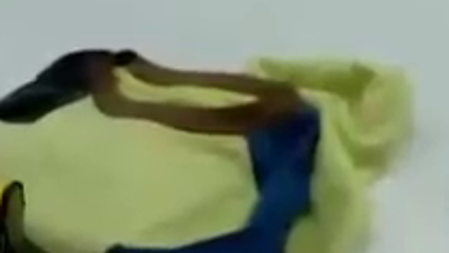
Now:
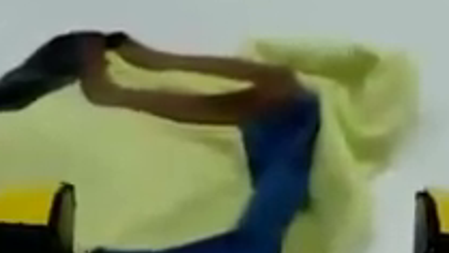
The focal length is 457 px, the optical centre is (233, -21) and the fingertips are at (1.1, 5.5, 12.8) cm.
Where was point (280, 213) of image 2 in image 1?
[284, 216]
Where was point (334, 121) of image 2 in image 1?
[333, 132]
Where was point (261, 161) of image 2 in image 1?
[265, 168]
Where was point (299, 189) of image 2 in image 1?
[301, 194]
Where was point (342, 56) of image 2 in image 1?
[342, 72]
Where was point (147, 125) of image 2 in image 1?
[158, 135]
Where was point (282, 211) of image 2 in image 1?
[285, 214]
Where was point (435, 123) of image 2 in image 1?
[430, 135]
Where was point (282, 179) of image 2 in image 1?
[285, 184]
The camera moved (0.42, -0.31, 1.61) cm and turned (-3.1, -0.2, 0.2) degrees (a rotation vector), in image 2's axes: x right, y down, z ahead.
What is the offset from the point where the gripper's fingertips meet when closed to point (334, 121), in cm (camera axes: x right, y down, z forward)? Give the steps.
Same point in image 1: (333, 132)
Lens distortion: too large to triangulate
Estimated depth ≈ 23.2 cm
Right of the camera ≈ 5.4 cm
Down from the camera ≈ 7.6 cm
Offset = (right, down, depth) - fingertips = (5.4, 7.6, 23.2) - (1.1, 5.5, 12.8) = (4.3, 2.1, 10.4) cm
Is that point where the fingertips would close? no
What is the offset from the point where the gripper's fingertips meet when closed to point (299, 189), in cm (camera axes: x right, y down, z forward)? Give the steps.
Same point in image 1: (301, 194)
Lens distortion: too large to triangulate
Estimated depth ≈ 19.8 cm
Right of the camera ≈ 3.1 cm
Down from the camera ≈ 9.9 cm
Offset = (right, down, depth) - fingertips = (3.1, 9.9, 19.8) - (1.1, 5.5, 12.8) = (2.0, 4.4, 7.0) cm
Is that point where the fingertips would close? no
